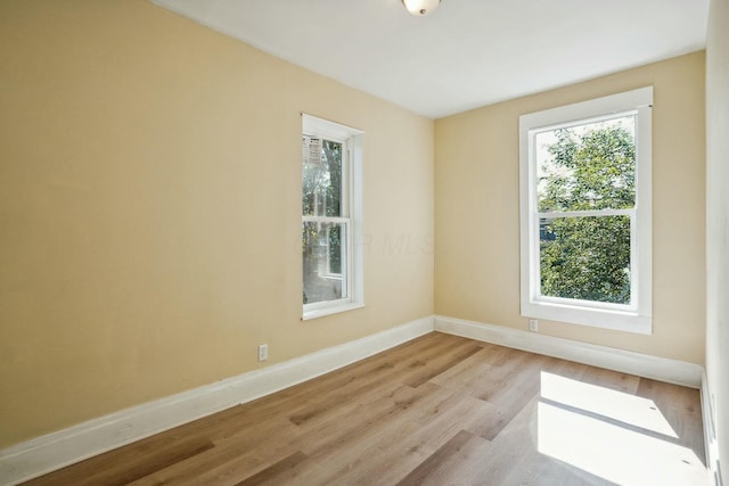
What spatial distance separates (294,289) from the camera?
9.41 feet

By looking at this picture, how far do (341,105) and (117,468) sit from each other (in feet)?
10.0

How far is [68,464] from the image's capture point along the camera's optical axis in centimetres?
182

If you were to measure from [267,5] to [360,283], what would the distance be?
2.39 m

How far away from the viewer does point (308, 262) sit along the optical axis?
123 inches

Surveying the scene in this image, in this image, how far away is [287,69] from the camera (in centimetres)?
281

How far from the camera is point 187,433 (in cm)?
212

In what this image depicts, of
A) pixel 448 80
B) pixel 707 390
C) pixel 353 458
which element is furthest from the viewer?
pixel 448 80

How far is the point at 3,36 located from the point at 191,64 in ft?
2.89

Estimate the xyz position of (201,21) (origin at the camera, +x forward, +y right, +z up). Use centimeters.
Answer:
(230, -109, 148)

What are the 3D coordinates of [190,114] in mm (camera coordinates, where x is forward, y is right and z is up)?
(2281, -1144, 847)

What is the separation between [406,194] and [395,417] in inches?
95.3

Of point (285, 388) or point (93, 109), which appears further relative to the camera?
point (285, 388)

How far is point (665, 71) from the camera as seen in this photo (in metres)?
2.82

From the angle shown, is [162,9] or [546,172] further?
[546,172]

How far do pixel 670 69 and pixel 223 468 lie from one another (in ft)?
13.9

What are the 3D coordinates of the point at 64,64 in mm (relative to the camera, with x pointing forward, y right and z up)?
(1830, -1585, 945)

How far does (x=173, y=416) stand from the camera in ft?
7.18

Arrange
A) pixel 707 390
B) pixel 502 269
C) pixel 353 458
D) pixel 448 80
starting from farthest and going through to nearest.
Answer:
1. pixel 502 269
2. pixel 448 80
3. pixel 707 390
4. pixel 353 458

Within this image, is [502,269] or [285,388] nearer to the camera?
[285,388]

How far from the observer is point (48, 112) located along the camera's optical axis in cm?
178

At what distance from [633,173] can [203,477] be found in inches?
151

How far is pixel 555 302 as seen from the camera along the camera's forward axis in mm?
3508
